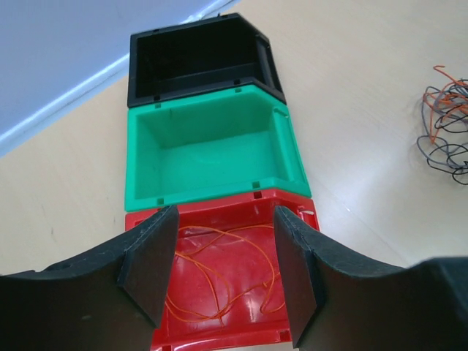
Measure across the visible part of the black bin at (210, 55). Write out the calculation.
Real span ~ 18.2 cm
Opposite edges: (129, 62), (272, 57)
Span in the image = sqrt((272 - 129)**2 + (62 - 57)**2) = 143 px
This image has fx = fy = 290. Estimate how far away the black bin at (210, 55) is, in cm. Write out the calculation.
Depth = focal length * real span / span in the image = 290 * 18.2 / 143 = 36.9 cm
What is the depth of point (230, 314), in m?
0.287
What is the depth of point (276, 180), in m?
0.262
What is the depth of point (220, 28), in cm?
36.9
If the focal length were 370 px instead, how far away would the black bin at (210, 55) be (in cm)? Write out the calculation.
Depth = focal length * real span / span in the image = 370 * 18.2 / 143 = 47.1 cm
